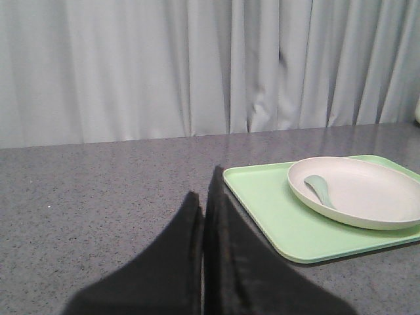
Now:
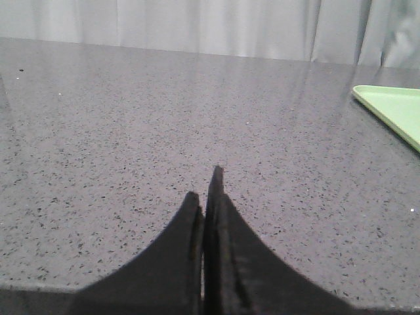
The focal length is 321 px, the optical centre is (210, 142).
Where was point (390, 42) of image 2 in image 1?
[251, 112]
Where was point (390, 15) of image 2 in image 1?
[247, 92]
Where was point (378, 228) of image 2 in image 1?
out of view
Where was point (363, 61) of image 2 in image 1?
[233, 130]
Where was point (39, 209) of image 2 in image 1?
out of view
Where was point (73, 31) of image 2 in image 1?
out of view
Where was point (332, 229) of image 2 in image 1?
out of view
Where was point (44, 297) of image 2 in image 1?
out of view
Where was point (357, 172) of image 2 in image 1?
hidden
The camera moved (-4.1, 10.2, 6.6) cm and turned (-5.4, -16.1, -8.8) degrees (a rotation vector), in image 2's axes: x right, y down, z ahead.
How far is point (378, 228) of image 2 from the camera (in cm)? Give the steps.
In image 1: out of view, so can't triangulate
Depth ≈ 23.4 cm
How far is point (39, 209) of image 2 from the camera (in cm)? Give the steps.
In image 1: out of view, so can't triangulate
Depth ≈ 22.7 cm
